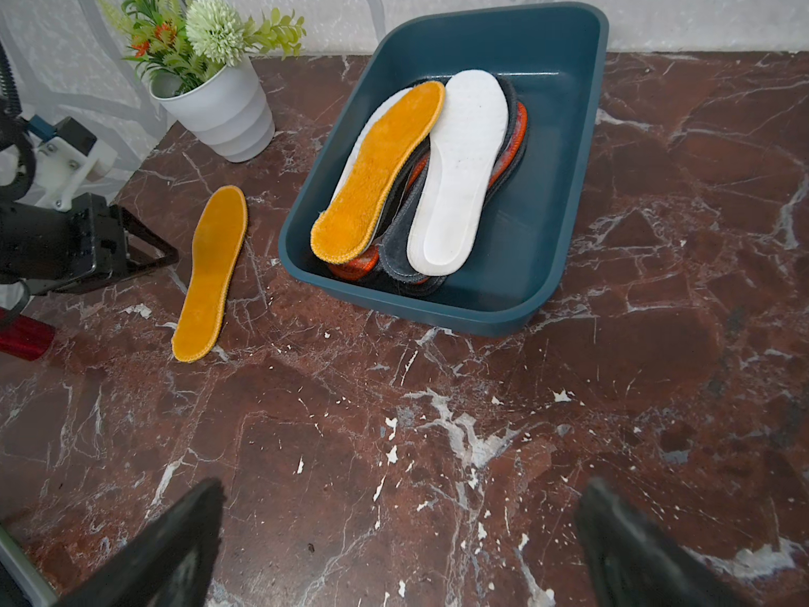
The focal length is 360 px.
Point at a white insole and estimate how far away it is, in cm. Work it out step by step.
Location: (468, 135)
Edge pixels: (428, 165), (488, 182)
Apparent size = √((488 - 428)² + (182 - 165)²) = 62 px
Physical size ≈ 6.0 cm
Depth = focal length · physical size / apparent size = 360 · 6.0 / 62 = 34.8 cm
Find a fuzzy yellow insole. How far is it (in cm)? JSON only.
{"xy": [344, 228], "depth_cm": 33.2}
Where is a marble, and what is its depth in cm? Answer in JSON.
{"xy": [708, 374], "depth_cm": 26.0}
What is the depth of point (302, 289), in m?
0.396
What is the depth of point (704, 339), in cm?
27.0
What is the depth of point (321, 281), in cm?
30.0
